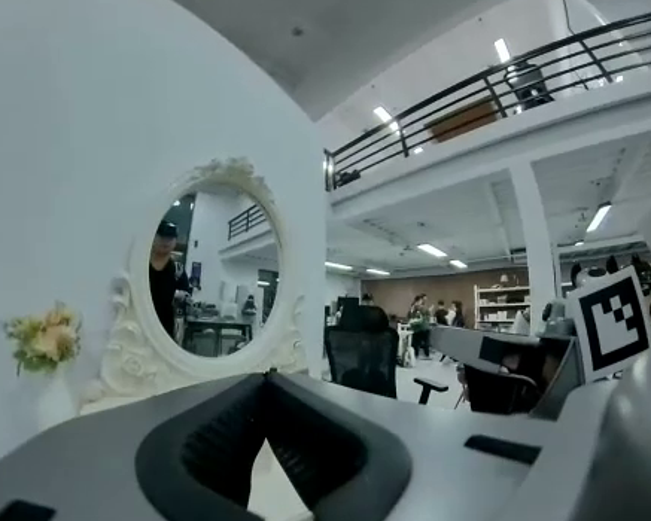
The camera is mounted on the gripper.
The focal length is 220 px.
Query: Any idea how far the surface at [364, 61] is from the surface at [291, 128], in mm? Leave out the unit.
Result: 4141
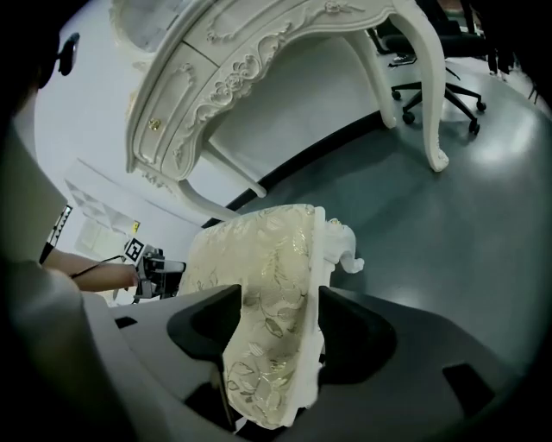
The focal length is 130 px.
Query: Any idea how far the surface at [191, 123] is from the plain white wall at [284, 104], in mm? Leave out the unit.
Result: 483
